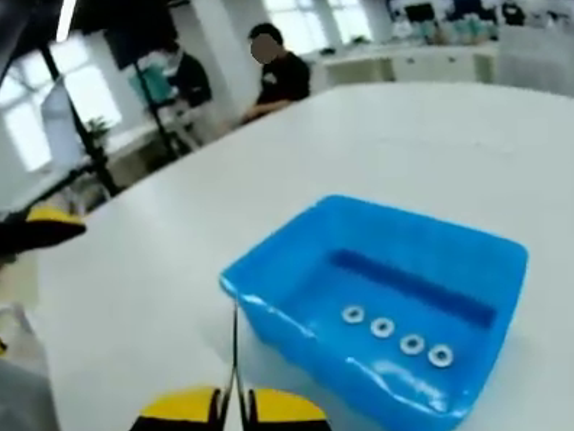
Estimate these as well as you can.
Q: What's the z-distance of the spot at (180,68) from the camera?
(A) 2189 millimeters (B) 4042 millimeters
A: (A)
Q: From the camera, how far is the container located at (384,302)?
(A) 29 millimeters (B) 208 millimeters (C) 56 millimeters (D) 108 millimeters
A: (B)
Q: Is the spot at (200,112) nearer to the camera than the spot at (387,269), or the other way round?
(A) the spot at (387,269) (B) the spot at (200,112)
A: (A)
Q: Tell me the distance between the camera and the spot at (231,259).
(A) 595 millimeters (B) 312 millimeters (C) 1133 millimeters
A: (B)
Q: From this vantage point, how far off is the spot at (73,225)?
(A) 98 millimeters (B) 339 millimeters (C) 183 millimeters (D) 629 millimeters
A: (C)
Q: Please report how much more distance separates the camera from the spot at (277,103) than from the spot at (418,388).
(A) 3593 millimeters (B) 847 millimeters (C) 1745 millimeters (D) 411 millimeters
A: (C)
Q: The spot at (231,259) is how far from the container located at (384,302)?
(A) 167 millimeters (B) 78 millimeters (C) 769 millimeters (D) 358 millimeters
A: (A)
